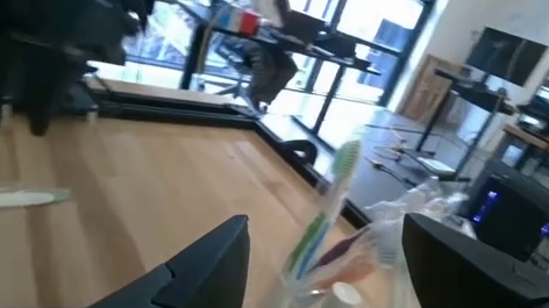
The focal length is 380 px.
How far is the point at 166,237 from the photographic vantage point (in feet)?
1.358

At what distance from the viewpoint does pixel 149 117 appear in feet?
2.156

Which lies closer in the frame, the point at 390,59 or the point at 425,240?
the point at 425,240

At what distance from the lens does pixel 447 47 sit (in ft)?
14.879

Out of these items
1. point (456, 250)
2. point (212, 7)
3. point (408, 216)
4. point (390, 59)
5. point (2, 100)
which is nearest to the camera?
point (456, 250)

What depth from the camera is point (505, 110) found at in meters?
2.935

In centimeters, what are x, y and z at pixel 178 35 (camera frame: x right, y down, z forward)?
(-82.0, -102.2, 331.6)

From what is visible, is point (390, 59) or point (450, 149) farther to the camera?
point (390, 59)

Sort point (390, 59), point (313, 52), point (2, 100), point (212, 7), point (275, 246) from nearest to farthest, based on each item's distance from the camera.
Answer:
point (2, 100), point (275, 246), point (212, 7), point (313, 52), point (390, 59)

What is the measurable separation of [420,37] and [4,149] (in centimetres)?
485.4

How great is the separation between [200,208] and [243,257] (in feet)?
1.305

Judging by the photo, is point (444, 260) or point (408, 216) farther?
point (408, 216)

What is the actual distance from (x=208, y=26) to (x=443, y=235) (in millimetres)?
2385

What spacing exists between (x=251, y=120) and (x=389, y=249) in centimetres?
56.8

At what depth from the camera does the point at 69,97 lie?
0.581 m

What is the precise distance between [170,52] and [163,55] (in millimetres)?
64

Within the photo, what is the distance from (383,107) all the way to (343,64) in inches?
88.69

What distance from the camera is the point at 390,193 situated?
110.82 inches

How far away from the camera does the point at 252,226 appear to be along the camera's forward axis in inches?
19.19

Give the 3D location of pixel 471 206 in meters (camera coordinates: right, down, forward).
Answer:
(1.533, 0.407, 2.816)

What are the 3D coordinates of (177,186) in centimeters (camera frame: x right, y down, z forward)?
(-12.8, 4.4, 50.8)

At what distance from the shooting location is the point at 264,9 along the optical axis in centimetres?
296.5

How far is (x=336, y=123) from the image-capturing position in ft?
12.468
